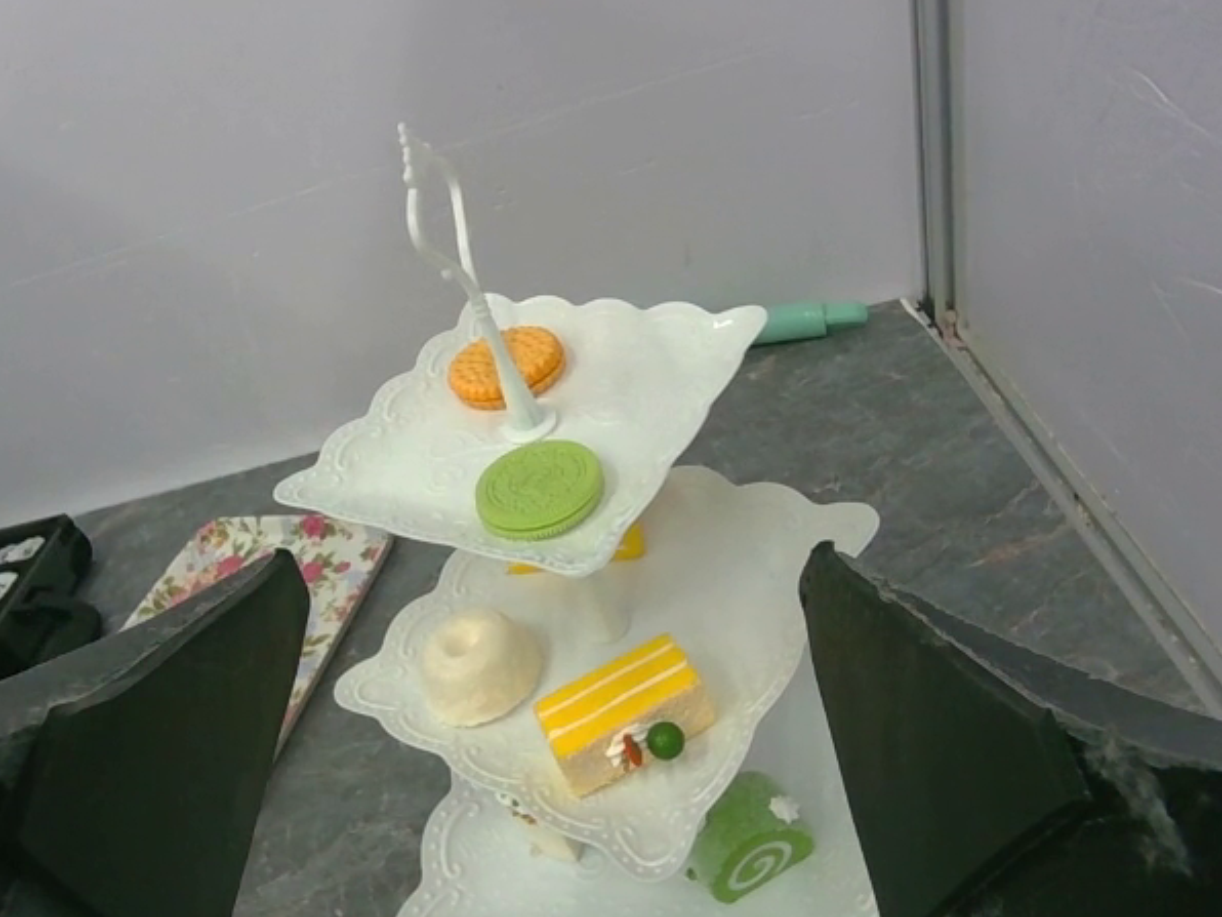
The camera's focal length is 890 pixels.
Putting the orange cookie at 536,353 into the spot the green roll currently occupies means moving it which way in the image, right or left?

right

Suppose the orange cookie at 536,353 stays put and the green roll is blown away from it. Would the green roll drift to the right in the photo?

yes

